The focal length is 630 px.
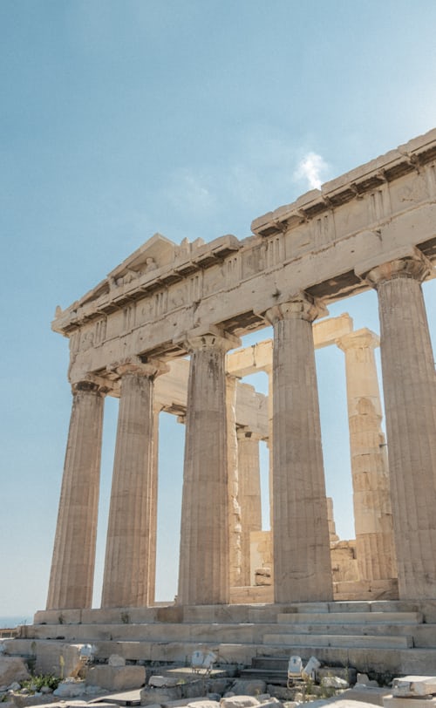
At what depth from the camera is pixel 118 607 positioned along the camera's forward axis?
22172 millimetres

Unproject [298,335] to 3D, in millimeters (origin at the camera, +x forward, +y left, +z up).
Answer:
(20094, -2565, 596)

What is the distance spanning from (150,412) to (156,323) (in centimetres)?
356

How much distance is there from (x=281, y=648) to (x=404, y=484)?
5154 mm

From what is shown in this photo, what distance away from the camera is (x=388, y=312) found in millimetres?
17703

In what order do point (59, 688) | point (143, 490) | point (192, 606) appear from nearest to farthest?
1. point (59, 688)
2. point (192, 606)
3. point (143, 490)

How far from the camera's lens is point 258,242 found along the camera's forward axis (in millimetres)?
22094

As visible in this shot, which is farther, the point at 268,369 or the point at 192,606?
the point at 268,369

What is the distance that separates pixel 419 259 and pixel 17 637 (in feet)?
63.2

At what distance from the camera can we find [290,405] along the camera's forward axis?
19.1 meters

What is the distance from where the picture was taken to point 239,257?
22.7m

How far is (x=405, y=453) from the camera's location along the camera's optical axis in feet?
52.5

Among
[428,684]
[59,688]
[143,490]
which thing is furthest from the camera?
[143,490]

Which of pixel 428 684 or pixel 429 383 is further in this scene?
pixel 429 383

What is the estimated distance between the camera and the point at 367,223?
62.5ft

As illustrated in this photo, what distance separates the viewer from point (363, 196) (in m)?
19.5

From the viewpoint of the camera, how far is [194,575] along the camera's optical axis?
65.0 ft

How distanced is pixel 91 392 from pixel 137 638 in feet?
38.4

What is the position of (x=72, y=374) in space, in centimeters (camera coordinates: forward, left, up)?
(2814, 647, -91)

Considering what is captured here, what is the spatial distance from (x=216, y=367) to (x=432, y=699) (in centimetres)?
1584

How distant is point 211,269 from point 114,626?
12.6m

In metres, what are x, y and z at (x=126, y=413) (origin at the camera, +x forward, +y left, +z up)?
(24.78, 3.57, -2.34)
